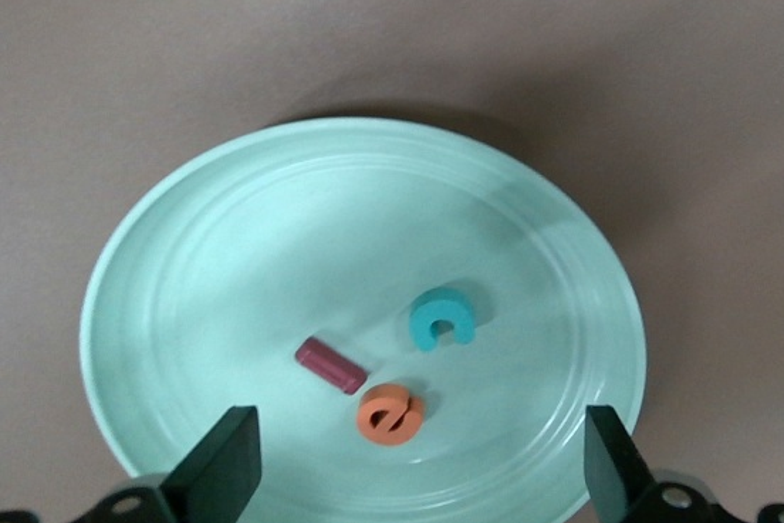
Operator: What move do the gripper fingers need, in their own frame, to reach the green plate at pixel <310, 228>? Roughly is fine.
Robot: Left by 2 in; up by 2 in; forward by 1 in.
